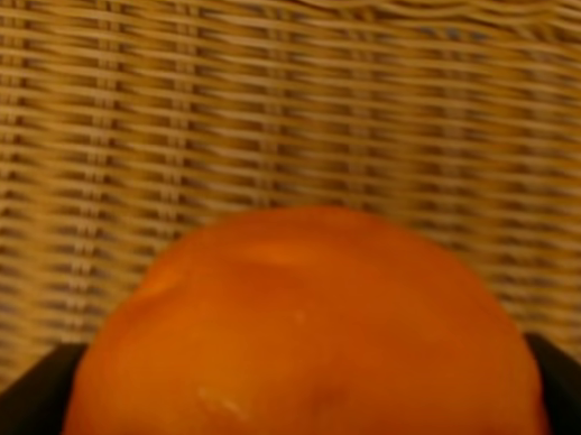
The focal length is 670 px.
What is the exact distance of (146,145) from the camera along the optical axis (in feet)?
0.609

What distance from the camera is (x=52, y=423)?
11.1 cm

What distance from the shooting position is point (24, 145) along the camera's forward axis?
0.607 ft

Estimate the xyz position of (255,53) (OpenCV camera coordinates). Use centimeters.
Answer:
(-1.0, -4.5, 18.3)

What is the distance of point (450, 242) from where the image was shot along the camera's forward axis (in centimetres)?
19.1

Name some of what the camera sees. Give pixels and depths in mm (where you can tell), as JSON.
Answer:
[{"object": "orange tangerine", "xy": [305, 345]}, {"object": "light orange-tan basket", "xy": [255, 75], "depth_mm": 183}]

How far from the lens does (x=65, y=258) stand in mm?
190

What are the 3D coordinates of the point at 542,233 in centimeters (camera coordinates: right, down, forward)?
(7.0, 0.4, 19.2)

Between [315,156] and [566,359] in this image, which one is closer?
[566,359]

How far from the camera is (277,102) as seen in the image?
0.184 metres

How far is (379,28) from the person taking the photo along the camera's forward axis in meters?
0.182

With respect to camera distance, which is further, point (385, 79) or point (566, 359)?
point (385, 79)

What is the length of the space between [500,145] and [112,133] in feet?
0.349

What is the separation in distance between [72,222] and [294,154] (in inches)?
2.56

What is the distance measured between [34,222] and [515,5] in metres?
0.143

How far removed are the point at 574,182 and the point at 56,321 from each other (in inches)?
5.92

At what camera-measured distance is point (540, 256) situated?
0.634 feet
